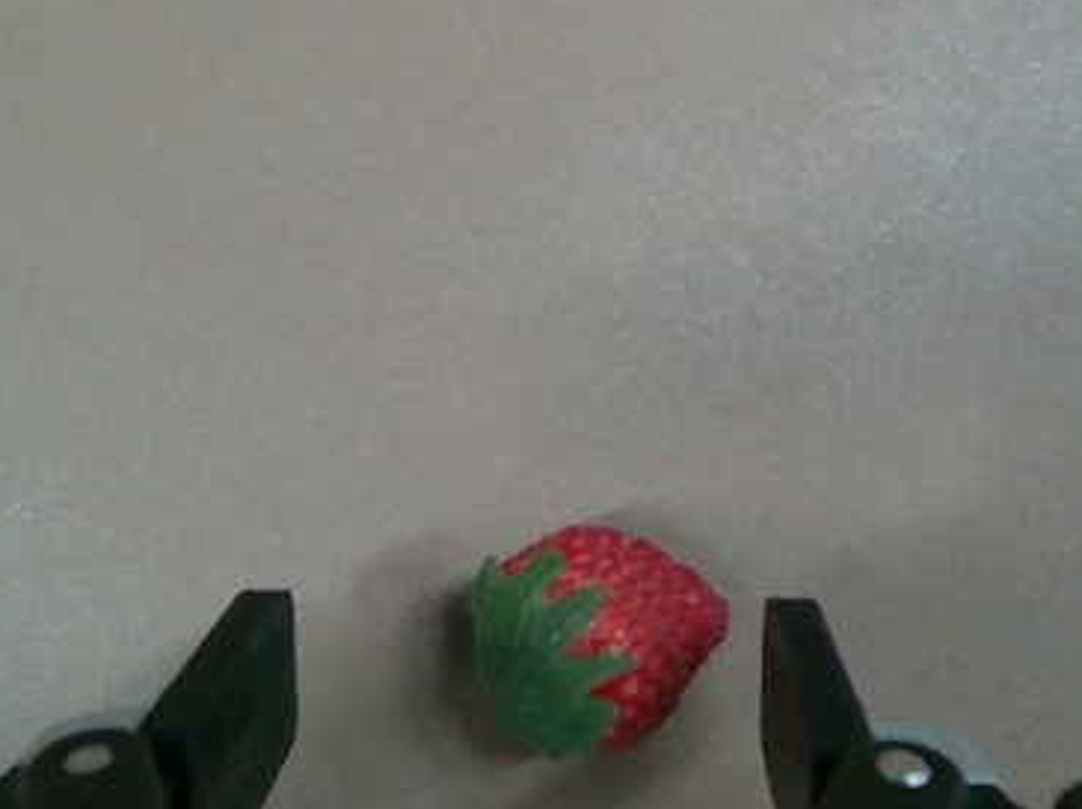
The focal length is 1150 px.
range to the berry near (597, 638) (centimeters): 15.6
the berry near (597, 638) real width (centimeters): 3.4
